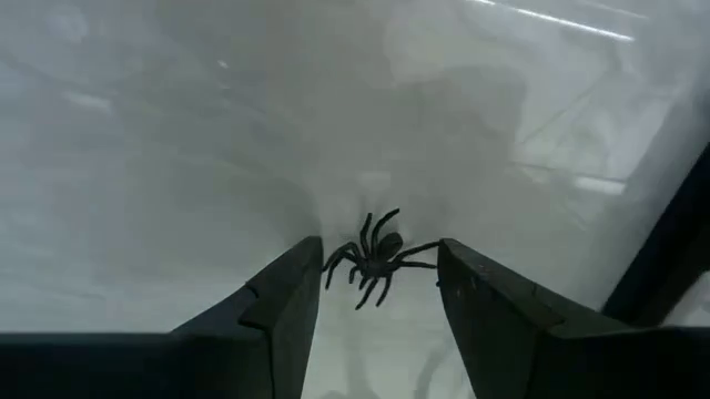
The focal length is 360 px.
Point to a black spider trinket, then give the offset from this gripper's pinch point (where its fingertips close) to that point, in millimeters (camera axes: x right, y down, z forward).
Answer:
[377, 264], offset (-3, 2, 3)

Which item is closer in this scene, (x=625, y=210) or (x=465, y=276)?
(x=465, y=276)

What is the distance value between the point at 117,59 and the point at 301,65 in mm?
42

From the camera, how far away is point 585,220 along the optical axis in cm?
11.7

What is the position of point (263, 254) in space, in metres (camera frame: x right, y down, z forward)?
(-0.027, 0.017, 0.110)

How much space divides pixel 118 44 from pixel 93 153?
0.028 metres

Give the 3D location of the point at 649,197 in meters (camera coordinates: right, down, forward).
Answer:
(0.094, 0.000, 0.114)

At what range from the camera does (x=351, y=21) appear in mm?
83

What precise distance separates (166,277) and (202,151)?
0.044m

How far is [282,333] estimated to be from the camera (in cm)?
6.4

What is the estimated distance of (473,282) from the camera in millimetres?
84

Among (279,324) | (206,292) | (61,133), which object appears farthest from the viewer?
(206,292)

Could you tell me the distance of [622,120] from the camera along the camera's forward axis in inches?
4.02

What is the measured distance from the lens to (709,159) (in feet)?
0.349

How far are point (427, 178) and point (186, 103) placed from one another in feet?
0.218

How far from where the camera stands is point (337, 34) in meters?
0.084

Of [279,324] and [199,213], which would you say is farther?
[199,213]

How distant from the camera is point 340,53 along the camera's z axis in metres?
0.086
